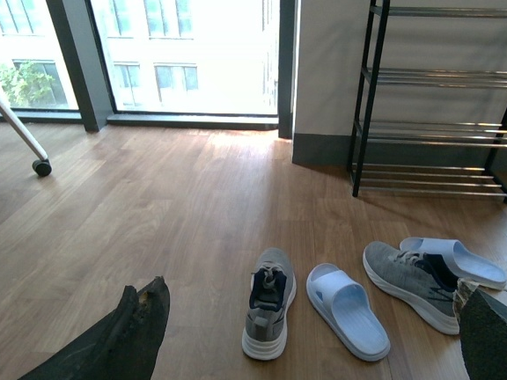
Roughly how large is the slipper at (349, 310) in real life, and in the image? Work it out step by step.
Physical size ≈ 22.2 cm
Edges: (315, 268), (385, 355)
Size in the image = √((385 − 315)² + (355 − 268)²) = 112 px
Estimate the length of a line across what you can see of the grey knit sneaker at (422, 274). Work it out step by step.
Physical size ≈ 11.8 cm
Edges: (404, 300), (437, 255)
Size in the image = √((437 − 404)² + (300 − 255)²) = 56 px
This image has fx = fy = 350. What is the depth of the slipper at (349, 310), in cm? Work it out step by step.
Distance from the camera = focal length × physical size / size in the image = 350 × 22.2 / 112 = 69.4 cm
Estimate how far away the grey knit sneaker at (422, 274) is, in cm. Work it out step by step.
Distance from the camera = focal length × physical size / size in the image = 350 × 11.8 / 56 = 73.8 cm
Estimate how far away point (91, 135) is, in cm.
161.4
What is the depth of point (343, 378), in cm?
61.6
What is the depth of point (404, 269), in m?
0.749
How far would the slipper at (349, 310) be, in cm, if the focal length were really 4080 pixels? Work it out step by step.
Distance from the camera = focal length × physical size / size in the image = 4080 × 22.2 / 112 = 808.7 cm
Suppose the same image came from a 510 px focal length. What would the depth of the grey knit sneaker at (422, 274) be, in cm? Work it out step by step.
Distance from the camera = focal length × physical size / size in the image = 510 × 11.8 / 56 = 107.5 cm
